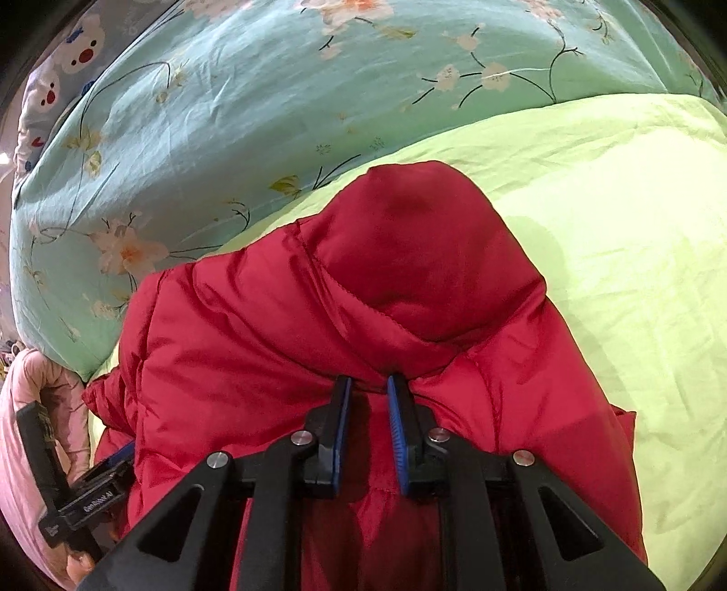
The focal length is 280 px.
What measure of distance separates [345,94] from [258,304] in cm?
16.4

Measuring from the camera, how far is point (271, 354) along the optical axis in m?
0.116

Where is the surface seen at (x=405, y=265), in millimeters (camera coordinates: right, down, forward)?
(14, -17, 106)

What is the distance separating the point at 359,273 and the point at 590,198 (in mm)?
159

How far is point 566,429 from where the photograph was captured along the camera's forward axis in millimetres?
76

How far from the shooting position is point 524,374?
0.097m

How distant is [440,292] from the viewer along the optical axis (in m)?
0.107

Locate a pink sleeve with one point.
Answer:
[70,413]

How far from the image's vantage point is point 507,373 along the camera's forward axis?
0.101m

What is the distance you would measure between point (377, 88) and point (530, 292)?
0.176m

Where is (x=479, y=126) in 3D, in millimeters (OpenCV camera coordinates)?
(88, -146, 175)

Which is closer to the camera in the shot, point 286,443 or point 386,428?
point 286,443

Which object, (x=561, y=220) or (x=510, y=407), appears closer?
(x=510, y=407)

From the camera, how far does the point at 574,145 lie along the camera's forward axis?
0.470 ft

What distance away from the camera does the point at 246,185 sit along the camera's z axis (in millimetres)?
206

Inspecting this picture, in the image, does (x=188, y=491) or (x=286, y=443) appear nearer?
(x=188, y=491)

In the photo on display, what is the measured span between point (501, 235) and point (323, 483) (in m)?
0.113

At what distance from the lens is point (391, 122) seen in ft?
0.596
